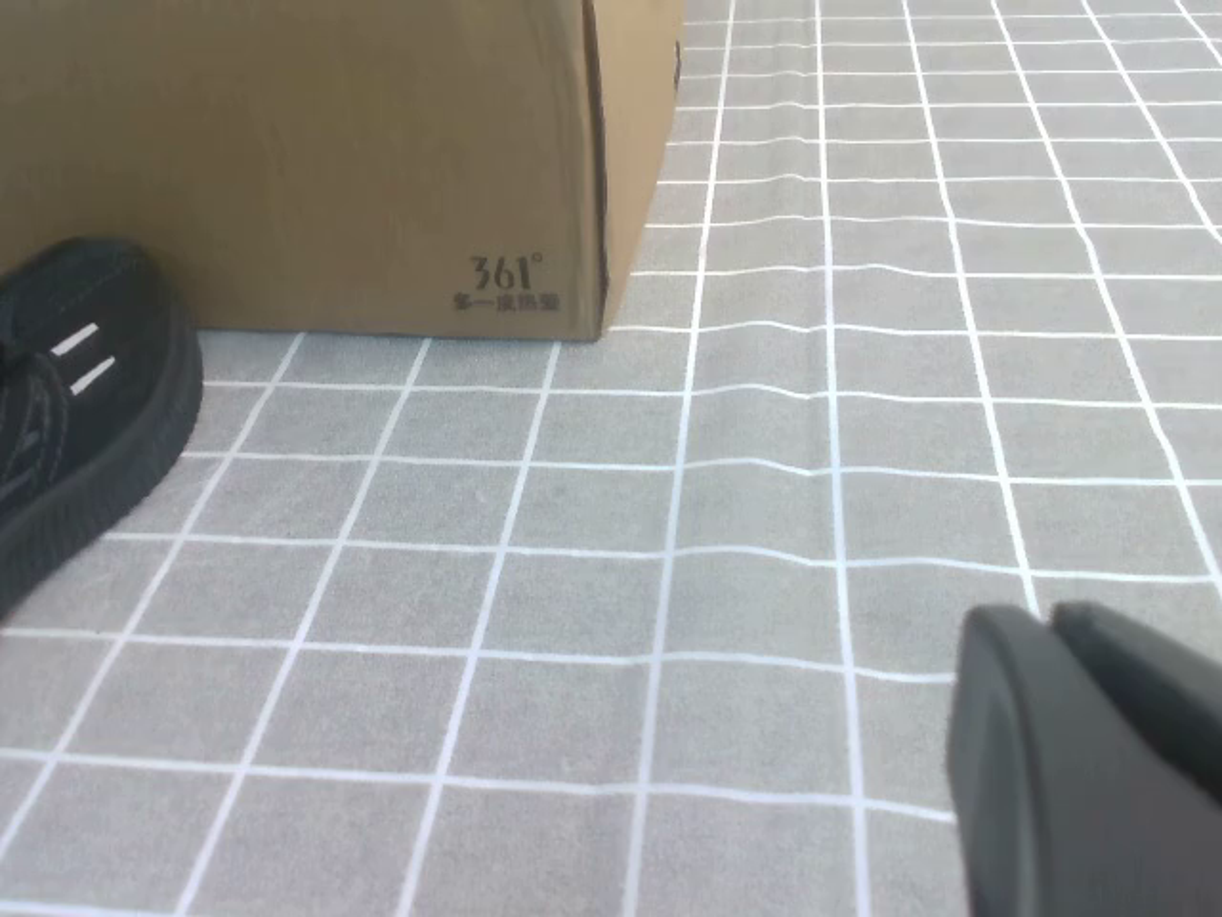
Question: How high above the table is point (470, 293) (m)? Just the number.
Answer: 0.021

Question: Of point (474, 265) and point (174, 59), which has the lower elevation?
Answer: point (474, 265)

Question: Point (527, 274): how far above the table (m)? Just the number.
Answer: 0.030

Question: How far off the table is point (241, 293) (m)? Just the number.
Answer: 0.019

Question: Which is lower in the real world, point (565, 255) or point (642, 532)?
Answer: point (642, 532)

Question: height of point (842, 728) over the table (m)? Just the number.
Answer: 0.000

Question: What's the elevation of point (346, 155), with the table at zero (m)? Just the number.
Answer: 0.074

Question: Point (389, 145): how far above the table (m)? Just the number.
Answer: 0.078

